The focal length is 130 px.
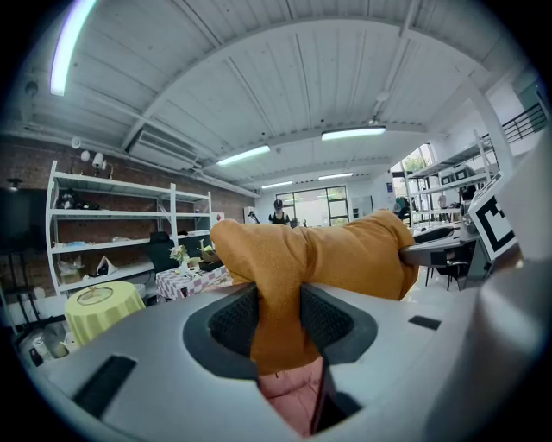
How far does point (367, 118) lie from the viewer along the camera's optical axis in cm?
180.3

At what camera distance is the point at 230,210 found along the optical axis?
14.955 feet

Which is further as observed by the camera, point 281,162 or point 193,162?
point 281,162

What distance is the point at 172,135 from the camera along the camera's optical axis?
157.1cm

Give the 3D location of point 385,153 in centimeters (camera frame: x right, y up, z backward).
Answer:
(328.5, 203.6, -312.8)

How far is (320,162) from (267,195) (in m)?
2.458

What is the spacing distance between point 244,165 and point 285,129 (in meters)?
1.825

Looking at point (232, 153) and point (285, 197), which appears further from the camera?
point (285, 197)

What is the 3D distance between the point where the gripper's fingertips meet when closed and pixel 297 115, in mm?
2526

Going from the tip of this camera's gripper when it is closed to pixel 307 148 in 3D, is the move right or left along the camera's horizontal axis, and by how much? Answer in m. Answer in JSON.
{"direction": "right", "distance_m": 0.717}

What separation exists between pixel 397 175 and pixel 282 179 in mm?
5162

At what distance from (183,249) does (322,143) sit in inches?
133.47

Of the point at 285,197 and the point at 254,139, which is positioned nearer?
the point at 254,139

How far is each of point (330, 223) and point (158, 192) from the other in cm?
526.1

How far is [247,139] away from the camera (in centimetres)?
240.7

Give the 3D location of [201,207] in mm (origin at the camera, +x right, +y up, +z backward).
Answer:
(-1931, 284, -2979)

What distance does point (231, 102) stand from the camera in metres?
1.429

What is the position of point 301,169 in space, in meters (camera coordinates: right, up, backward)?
(0.760, 1.660, -4.203)

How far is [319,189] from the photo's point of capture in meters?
4.991

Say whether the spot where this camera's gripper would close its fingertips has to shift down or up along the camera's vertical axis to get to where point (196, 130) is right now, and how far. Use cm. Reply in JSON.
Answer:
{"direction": "up", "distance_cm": 161.9}

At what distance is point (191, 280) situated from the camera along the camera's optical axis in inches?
39.02

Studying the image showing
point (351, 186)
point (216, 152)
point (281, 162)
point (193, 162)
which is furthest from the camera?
point (351, 186)

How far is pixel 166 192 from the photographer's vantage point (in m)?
1.845

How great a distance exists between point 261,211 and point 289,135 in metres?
3.455

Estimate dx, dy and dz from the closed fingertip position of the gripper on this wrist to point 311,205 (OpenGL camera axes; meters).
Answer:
(1.305, 0.575, -4.986)

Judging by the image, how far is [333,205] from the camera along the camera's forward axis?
4885 millimetres

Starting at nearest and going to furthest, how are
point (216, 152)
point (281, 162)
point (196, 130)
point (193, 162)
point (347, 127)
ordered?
point (196, 130)
point (347, 127)
point (193, 162)
point (216, 152)
point (281, 162)
